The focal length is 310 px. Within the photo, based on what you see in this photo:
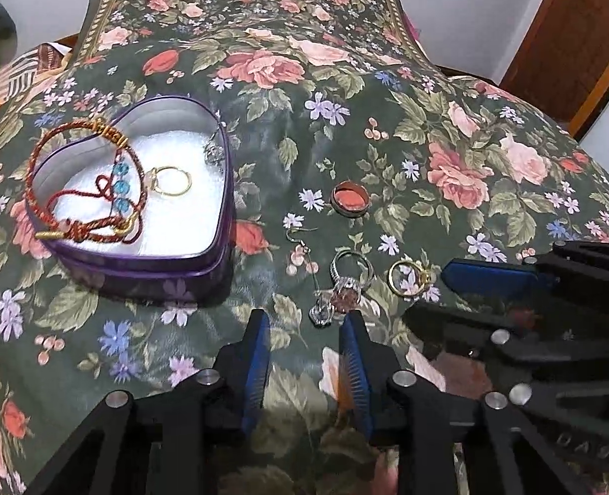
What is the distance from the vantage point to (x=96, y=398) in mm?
85

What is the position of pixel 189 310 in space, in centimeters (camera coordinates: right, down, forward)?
(-4.7, 2.6, 11.8)

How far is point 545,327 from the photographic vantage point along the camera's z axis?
13.3 centimetres

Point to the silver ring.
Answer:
(351, 271)

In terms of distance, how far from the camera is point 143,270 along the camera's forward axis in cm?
9.6

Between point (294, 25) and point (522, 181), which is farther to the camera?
point (294, 25)

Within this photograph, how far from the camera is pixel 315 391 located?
0.362 ft

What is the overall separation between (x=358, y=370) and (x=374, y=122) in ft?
0.53

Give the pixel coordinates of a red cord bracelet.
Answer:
(57,191)

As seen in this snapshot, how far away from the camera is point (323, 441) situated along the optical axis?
0.10 metres

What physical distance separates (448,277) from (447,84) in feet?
0.64

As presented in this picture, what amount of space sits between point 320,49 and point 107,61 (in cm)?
18.7

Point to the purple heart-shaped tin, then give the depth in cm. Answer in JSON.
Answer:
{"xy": [167, 266], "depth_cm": 9.7}

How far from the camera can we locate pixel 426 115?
0.21 metres

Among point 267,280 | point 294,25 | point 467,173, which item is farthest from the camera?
point 294,25

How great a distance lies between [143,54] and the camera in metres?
0.18

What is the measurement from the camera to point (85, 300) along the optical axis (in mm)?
108

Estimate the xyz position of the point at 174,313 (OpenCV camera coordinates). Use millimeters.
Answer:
(-53, 27, 116)

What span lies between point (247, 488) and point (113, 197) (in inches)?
4.93

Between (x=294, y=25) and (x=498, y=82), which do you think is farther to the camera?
(x=498, y=82)
